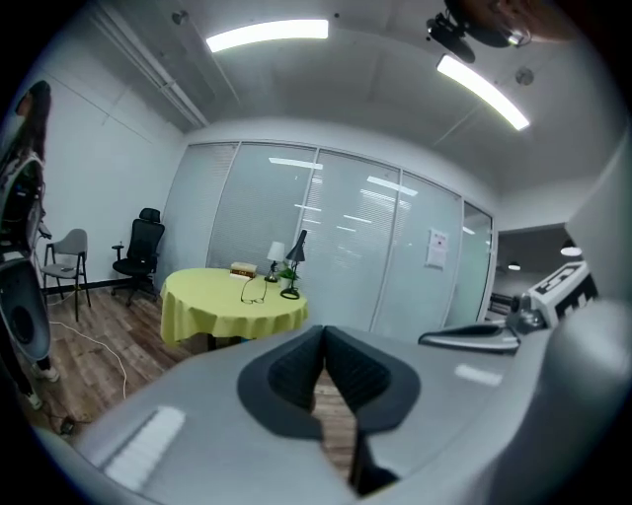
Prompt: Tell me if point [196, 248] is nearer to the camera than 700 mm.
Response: No.

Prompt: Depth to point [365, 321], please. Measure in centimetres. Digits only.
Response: 164.6

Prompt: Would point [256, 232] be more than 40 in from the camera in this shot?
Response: Yes.

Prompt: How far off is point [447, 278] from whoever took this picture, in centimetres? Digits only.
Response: 166.0

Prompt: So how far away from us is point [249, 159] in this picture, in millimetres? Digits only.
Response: 1677

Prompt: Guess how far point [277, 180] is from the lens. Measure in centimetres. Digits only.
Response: 167.4

